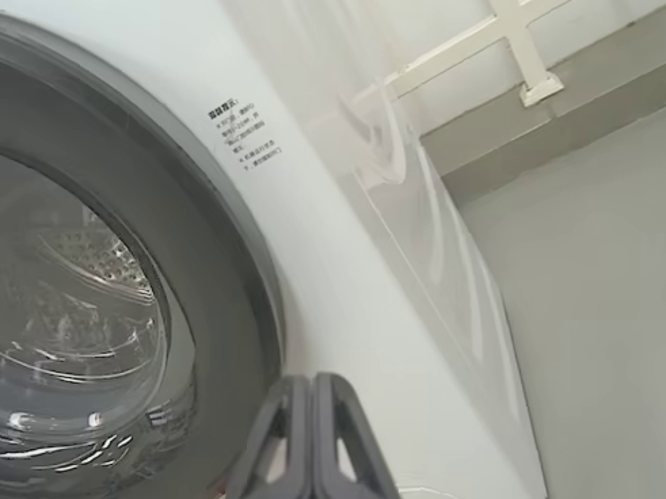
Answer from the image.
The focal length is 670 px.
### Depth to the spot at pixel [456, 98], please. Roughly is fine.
approx. 131 cm

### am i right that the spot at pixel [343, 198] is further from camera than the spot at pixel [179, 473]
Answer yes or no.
no

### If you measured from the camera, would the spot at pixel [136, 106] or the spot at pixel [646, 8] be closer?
the spot at pixel [136, 106]

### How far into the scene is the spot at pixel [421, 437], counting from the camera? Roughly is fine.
approx. 55 cm

